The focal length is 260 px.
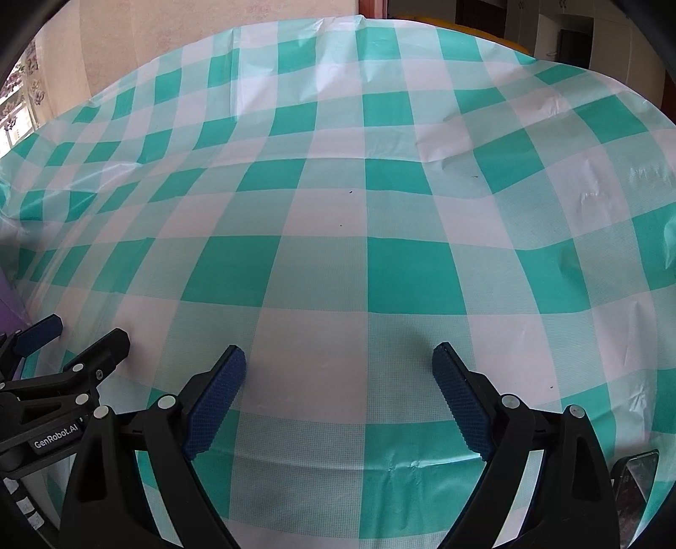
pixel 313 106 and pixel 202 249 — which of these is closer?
pixel 202 249

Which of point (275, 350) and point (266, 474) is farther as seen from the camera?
point (275, 350)

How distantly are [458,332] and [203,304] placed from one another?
147mm

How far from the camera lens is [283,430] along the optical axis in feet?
0.330

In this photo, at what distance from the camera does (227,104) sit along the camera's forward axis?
11.14 inches

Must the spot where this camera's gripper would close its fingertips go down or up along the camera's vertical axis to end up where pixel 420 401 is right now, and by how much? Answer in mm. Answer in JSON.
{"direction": "down", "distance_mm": 20}

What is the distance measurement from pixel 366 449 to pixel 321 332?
62mm

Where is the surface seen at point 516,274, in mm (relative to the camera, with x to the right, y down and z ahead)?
(123, -4, 152)

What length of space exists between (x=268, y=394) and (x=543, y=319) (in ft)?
0.551

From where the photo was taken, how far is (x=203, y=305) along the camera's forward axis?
0.461ft

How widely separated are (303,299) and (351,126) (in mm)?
223

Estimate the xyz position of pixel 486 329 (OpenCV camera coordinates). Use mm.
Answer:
(83, 27, 128)

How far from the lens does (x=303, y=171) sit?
22.5 cm

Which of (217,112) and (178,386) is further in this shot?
(217,112)

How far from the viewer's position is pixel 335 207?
0.191 metres

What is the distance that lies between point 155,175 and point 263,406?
0.317 metres

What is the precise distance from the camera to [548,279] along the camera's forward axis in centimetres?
14.6

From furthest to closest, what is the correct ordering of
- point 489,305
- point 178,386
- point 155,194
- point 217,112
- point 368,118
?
point 217,112, point 368,118, point 155,194, point 489,305, point 178,386

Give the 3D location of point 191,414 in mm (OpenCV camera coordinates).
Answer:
(-46, 41, 63)

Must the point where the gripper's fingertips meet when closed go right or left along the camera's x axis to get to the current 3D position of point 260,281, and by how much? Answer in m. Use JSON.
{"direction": "left", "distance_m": 0.049}

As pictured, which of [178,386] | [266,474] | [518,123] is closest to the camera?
[266,474]

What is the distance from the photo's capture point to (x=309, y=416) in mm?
105

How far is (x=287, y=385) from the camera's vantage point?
0.373ft

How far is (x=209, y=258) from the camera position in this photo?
0.163m

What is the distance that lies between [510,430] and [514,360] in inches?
3.12

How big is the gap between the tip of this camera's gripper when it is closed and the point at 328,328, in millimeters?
14

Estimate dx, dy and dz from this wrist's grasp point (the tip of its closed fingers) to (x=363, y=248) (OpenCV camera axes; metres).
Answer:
(0.014, -0.057, 0.036)
